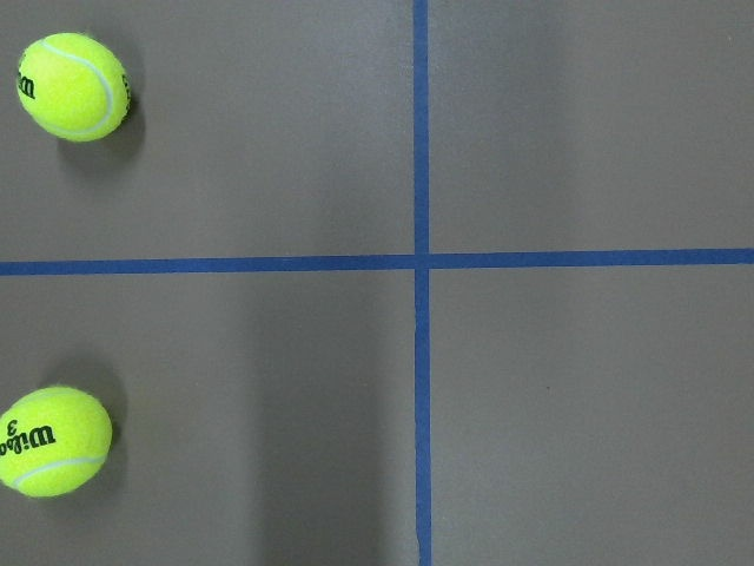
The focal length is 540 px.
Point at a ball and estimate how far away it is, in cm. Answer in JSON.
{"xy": [55, 430], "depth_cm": 33.0}
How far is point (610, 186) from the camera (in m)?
0.361
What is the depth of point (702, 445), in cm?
34.7
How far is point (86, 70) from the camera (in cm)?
34.3
